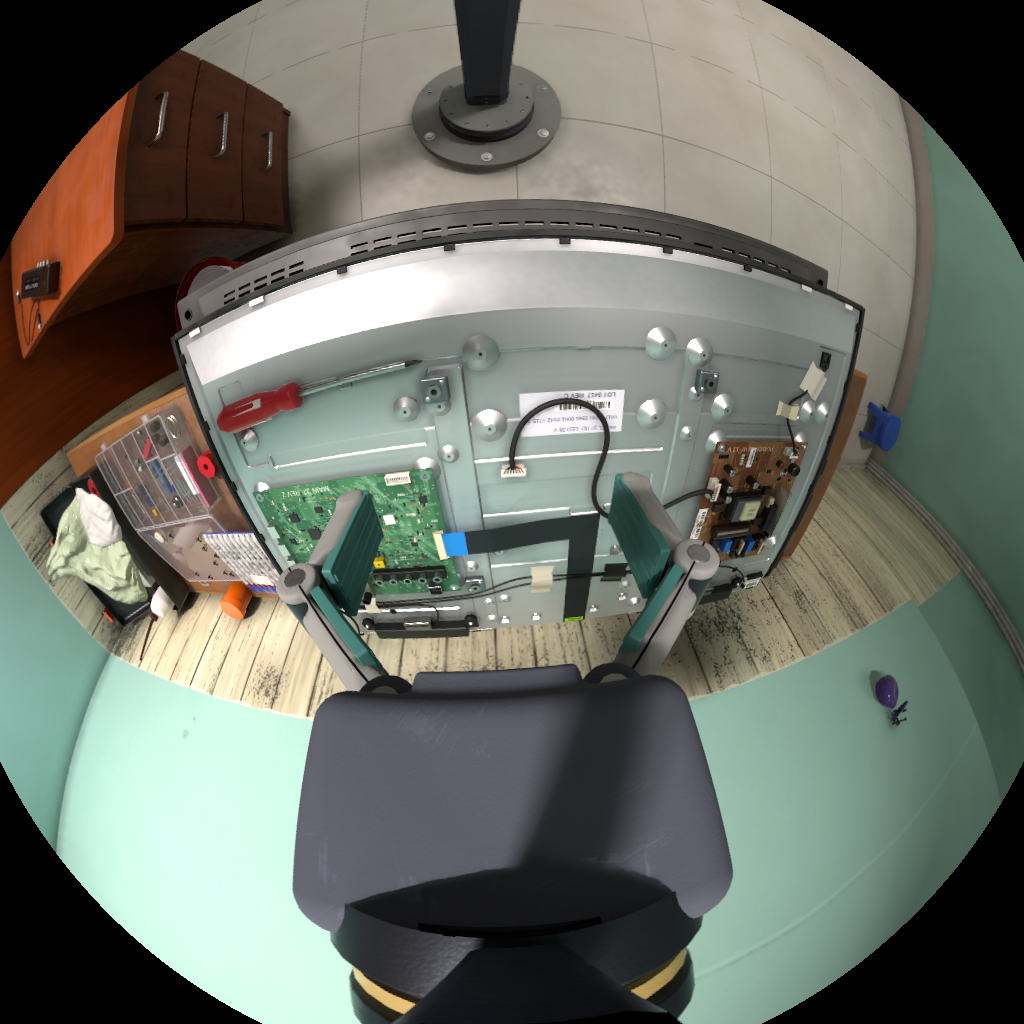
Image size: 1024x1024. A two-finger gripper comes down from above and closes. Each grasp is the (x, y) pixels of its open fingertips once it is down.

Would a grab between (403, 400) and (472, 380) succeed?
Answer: Yes

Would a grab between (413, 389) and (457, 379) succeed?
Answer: Yes

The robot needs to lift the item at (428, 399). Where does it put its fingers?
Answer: [[410, 398], [466, 392]]

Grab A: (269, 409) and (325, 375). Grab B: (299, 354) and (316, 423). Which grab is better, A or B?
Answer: B

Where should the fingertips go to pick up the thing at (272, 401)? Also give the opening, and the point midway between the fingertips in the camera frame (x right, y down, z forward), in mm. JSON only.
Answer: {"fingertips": [[299, 364], [315, 413]], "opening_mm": 42, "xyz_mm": [-156, -94, 219]}

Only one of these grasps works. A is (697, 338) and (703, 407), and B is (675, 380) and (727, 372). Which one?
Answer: B

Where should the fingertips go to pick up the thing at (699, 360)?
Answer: [[675, 382], [728, 364]]

